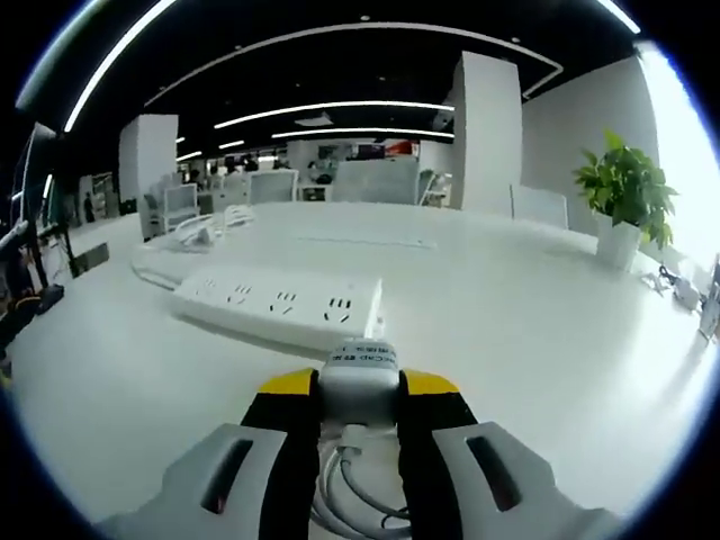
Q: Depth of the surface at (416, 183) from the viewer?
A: roughly 110.1 centimetres
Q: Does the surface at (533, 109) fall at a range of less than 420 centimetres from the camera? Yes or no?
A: yes
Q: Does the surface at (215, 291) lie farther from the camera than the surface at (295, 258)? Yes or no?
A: no
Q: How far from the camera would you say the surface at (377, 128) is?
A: roughly 388.5 centimetres
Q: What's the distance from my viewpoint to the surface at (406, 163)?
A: roughly 110.0 centimetres
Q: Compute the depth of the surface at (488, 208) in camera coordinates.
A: roughly 214.4 centimetres
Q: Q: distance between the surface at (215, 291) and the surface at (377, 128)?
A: roughly 456.2 centimetres
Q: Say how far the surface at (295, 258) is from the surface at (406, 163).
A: roughly 96.8 centimetres
